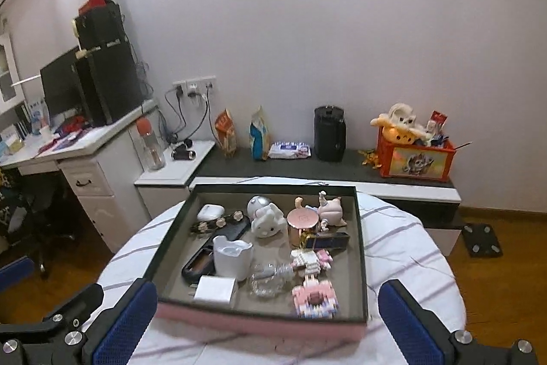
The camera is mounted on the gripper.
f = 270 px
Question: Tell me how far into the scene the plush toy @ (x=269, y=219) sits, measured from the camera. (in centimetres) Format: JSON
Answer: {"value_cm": 39.3}

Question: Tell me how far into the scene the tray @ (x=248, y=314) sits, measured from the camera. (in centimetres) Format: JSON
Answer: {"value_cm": 26.5}

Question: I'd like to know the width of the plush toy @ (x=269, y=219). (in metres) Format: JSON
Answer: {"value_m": 0.054}

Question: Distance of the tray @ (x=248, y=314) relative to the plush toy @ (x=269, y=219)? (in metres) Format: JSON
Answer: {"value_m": 0.162}

